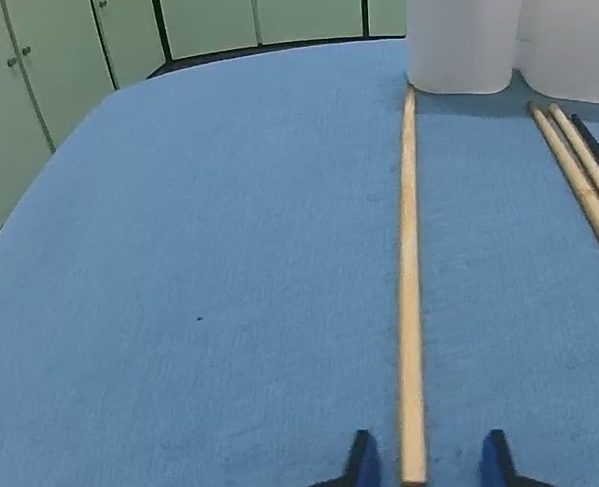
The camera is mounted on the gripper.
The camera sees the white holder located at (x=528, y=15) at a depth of 23.8 cm.
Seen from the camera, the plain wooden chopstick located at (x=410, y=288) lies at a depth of 15.5 cm.
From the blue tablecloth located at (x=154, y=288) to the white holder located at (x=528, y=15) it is 24.3 cm.
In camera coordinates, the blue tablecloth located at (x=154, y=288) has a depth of 18.7 cm.
